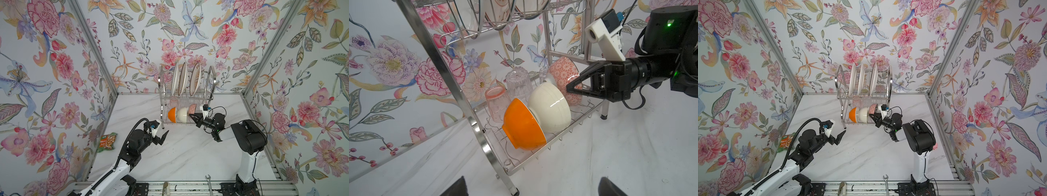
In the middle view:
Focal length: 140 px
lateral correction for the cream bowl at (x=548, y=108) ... Right
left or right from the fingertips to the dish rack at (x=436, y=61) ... Left
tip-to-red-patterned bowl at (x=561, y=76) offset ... Right 63 mm, up 18 mm, forward 223 mm
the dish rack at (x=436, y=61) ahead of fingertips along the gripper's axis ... 123 mm
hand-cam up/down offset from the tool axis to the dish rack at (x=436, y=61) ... Up 61 mm
